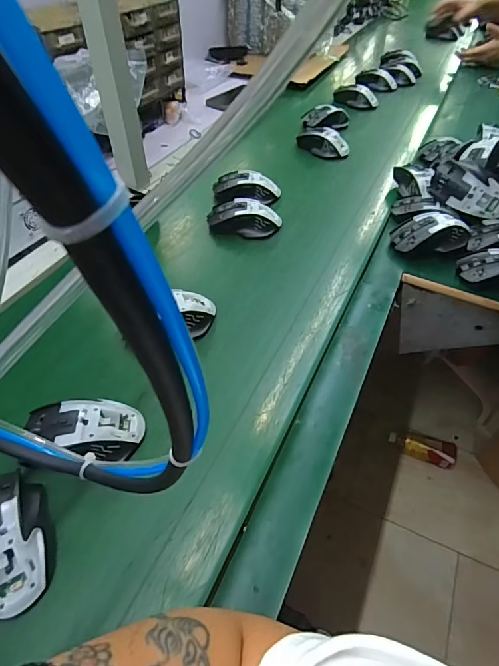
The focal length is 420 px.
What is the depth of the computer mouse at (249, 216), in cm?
67.2
